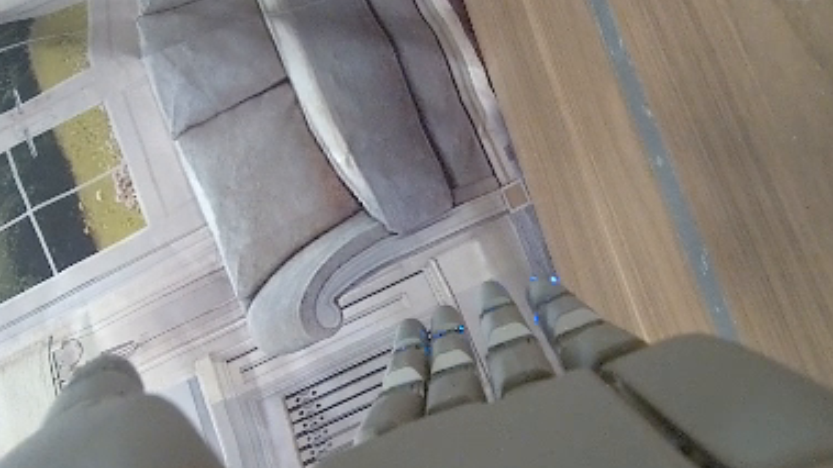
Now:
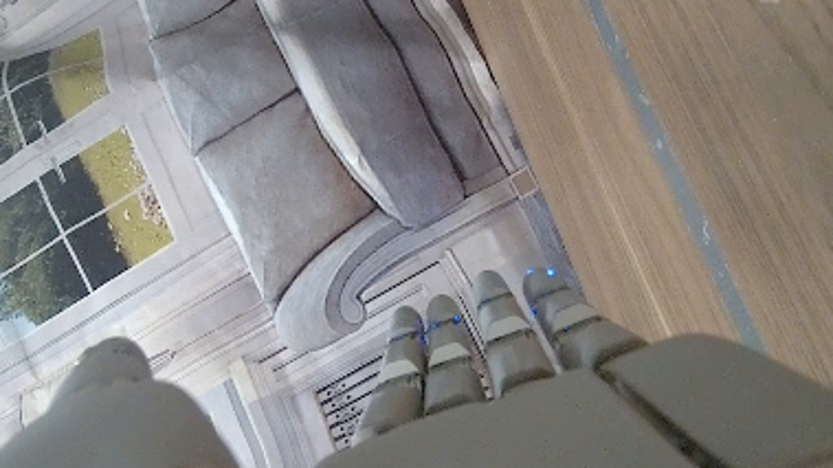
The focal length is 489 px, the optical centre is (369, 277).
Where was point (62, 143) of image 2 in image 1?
[36, 116]
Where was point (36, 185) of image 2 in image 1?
[5, 157]
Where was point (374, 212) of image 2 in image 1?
[359, 213]
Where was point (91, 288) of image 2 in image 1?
[55, 270]
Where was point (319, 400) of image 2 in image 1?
[287, 407]
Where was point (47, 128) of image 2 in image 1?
[21, 98]
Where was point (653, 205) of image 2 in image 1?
[648, 227]
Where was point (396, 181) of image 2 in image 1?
[384, 183]
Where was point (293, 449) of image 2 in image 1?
[255, 456]
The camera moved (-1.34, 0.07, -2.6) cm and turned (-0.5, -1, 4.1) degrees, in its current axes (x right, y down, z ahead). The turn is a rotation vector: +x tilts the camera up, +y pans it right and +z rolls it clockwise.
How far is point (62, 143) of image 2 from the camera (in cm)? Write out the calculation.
Same point in image 1: (36, 116)
Lens distortion: small, but non-square pixels can throw off triangulation
Estimated depth ≈ 64.7 cm
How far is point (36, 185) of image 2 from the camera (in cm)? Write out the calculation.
Same point in image 1: (5, 157)
Lens distortion: small, but non-square pixels can throw off triangulation
Estimated depth ≈ 64.9 cm
